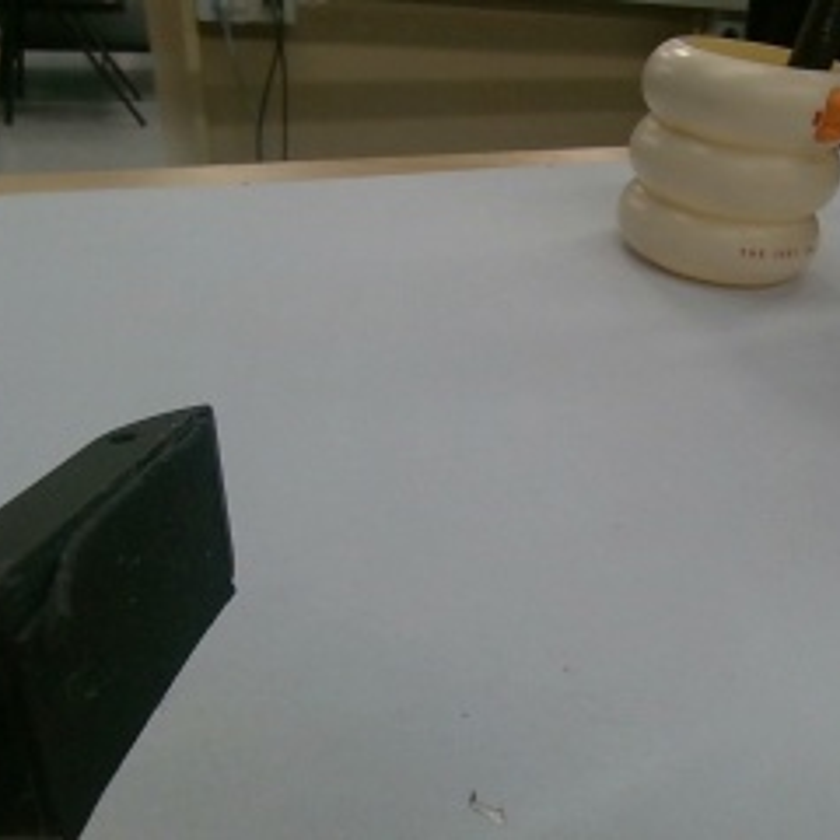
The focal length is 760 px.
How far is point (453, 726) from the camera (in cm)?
15.8
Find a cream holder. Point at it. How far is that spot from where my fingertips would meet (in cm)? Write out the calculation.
Where the fingertips would meet: at (586, 470), depth ≈ 11.4 cm
Cream holder: at (747, 131), depth ≈ 32.7 cm
Ahead = object depth − fingertip depth = 32.7 − 11.4 = 21.3 cm
Right of the fingertips ≈ 8.8 cm
Down from the fingertips ≈ -13.2 cm
Distance = √(ahead² + right² + down²) = √(21.3² + 8.8² + (-13.2)²) = 26.6 cm
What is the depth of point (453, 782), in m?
0.15
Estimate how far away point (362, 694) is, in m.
0.16
